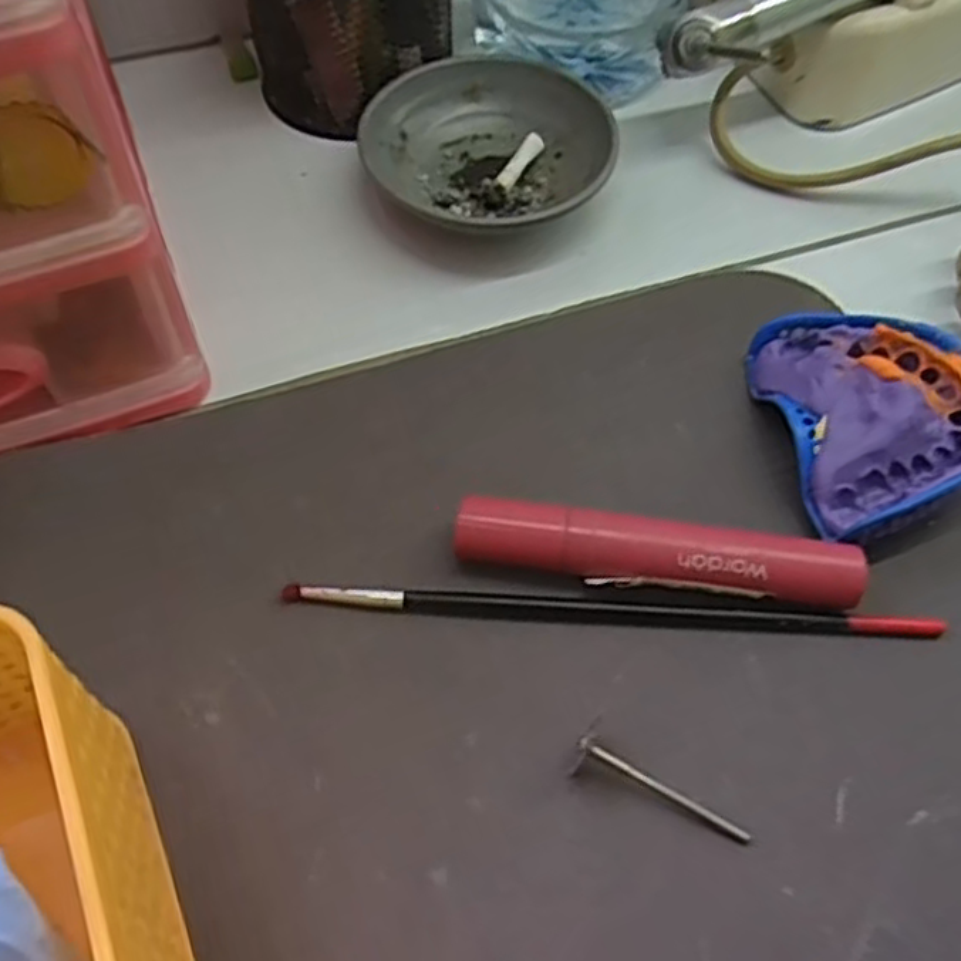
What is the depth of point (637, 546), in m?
0.235
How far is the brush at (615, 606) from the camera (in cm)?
24.1
